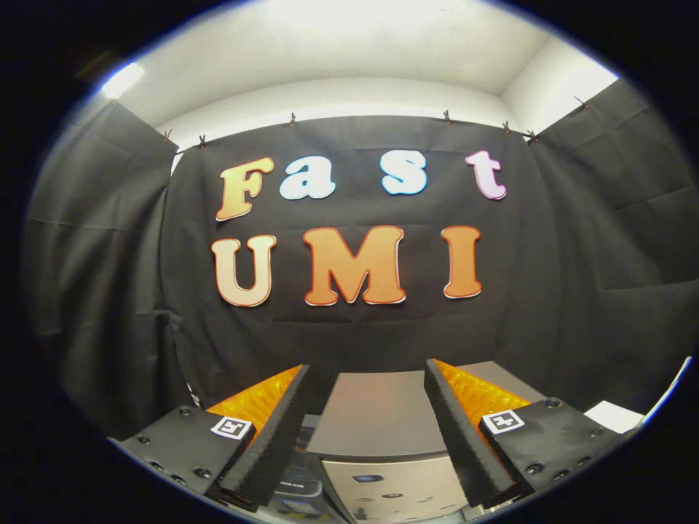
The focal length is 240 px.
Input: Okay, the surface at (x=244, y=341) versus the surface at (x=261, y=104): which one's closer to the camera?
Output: The surface at (x=244, y=341)
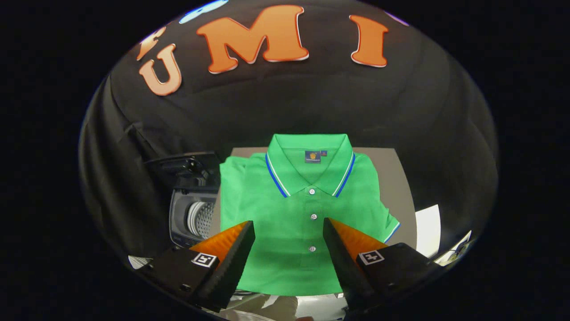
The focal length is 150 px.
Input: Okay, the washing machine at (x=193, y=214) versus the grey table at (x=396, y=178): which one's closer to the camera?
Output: The grey table
